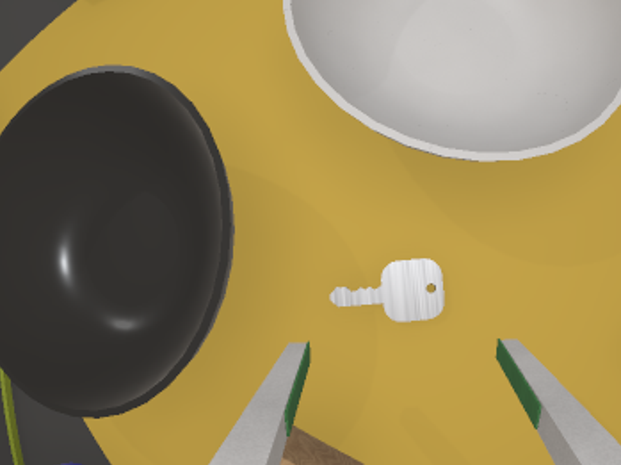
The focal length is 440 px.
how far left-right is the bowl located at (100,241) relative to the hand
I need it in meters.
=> I'd say 0.141 m left.
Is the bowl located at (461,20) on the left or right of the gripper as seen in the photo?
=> Should be right.
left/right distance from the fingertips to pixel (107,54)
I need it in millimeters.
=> 160 mm left, more or less.
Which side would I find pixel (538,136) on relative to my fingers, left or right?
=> For pixel (538,136), it's right.
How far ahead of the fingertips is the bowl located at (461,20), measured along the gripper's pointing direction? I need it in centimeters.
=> Approx. 8.1 cm.
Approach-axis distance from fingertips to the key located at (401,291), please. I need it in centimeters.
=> 4.0 cm forward.
